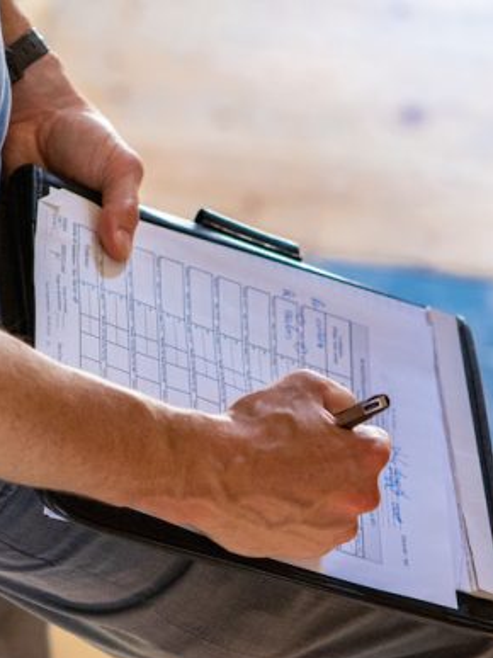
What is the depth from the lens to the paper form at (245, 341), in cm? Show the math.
Opposite edges: (53, 186), (456, 608)
Actual size parallel to the image plane: about 37.9 cm
Apparent size = sqrt((456 - 53)^2 + (608 - 186)^2) = 584 px
Focal length: about 2870 px
Distance = focal length * actual size / apparent size = 2870 * 37.9 / 584 = 186.3 cm
